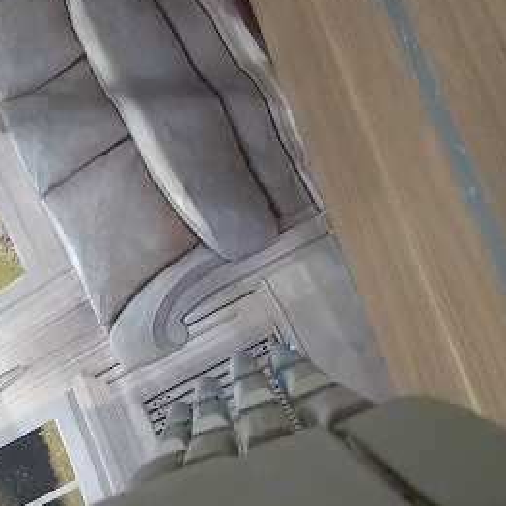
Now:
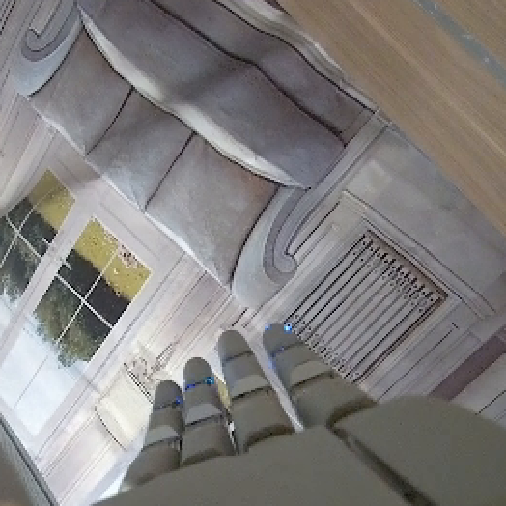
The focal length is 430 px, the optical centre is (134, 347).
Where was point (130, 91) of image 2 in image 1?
[80, 58]
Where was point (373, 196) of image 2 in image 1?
[290, 300]
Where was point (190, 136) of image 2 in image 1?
[123, 137]
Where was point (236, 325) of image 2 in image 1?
[100, 377]
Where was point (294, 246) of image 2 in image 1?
[192, 316]
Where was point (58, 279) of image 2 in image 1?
out of view
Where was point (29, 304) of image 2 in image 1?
out of view
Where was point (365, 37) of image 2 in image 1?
[341, 114]
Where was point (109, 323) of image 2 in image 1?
out of view
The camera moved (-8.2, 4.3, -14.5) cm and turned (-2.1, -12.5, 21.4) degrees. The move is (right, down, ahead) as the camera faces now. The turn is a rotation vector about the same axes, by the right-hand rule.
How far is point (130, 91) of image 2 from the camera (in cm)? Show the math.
Match in image 1: (80, 58)
Lens distortion: small, but non-square pixels can throw off triangulation
Depth ≈ 81.2 cm
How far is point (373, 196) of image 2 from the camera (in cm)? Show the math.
Match in image 1: (290, 300)
Lens distortion: small, but non-square pixels can throw off triangulation
Depth ≈ 63.1 cm
